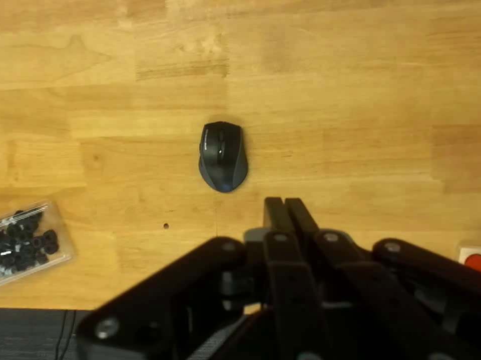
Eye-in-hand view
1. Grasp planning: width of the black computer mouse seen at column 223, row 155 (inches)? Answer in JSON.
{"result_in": 2.6}
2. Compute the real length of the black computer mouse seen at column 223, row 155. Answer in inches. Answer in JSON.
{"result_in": 4.0}
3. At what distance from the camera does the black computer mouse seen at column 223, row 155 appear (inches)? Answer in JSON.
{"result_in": 20.3}
